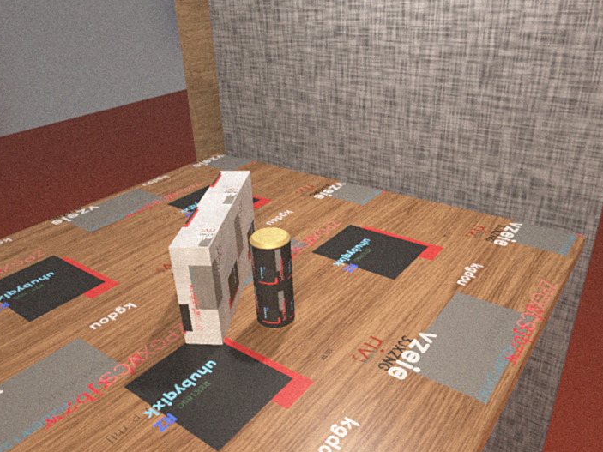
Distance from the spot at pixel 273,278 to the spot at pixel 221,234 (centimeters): 9
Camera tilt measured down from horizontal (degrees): 27
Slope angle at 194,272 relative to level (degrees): 90
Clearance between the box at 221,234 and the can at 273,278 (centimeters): 4
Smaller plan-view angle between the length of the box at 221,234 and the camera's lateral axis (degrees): 84
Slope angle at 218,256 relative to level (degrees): 90
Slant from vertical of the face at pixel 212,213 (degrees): 90
